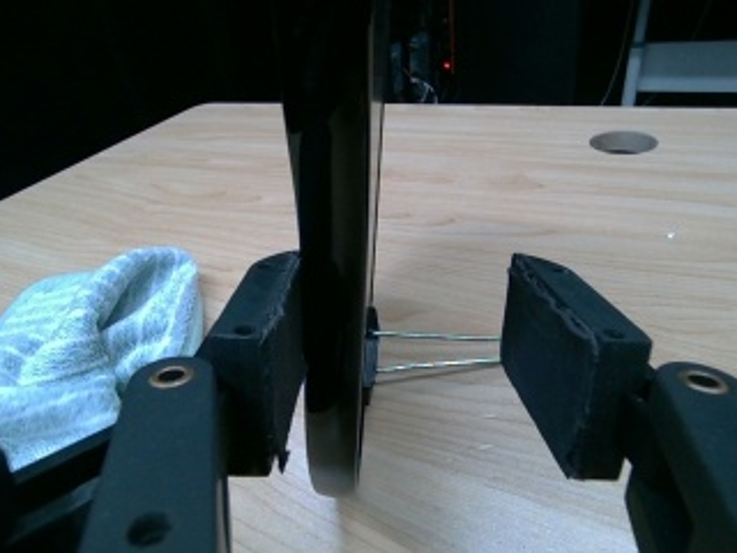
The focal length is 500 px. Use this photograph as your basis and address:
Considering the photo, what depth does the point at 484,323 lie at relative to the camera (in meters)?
0.253

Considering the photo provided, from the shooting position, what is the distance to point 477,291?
0.276 m

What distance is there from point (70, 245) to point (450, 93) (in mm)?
1728

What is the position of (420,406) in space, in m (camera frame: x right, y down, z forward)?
(0.022, 0.056, 0.217)

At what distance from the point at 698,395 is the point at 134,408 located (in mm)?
72

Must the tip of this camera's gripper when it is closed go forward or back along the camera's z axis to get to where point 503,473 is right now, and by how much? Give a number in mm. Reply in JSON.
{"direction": "forward", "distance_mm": 74}

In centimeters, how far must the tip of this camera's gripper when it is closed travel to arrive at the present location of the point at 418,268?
19.1

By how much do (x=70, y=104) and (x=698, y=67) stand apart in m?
1.738

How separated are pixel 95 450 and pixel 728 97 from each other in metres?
2.072

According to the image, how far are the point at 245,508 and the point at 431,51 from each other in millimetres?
1923

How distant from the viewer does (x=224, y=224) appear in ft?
1.264

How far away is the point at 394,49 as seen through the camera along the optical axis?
1.791 m

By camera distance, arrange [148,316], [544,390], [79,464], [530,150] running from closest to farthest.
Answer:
[79,464], [544,390], [148,316], [530,150]

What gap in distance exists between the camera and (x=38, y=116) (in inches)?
42.05

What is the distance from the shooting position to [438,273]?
11.58 inches

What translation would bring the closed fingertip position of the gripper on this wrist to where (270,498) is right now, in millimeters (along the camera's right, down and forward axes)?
(-45, 79, 78)

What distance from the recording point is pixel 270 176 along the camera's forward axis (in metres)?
0.452

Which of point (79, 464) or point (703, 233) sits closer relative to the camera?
point (79, 464)

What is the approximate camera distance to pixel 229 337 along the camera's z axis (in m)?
0.072

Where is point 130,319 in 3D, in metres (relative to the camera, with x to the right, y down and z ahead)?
(-0.129, 0.023, 0.269)

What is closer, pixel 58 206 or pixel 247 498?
pixel 247 498

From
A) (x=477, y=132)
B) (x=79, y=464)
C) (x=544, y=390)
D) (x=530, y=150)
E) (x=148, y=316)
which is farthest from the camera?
(x=477, y=132)

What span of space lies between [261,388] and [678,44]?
1861mm

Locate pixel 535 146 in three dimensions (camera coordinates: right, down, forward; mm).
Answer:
(141, -110, 423)

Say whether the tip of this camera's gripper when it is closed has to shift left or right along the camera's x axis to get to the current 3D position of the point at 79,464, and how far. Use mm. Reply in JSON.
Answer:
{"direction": "left", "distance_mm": 47}

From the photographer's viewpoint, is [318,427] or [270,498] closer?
[318,427]

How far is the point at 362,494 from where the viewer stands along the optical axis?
18.7cm
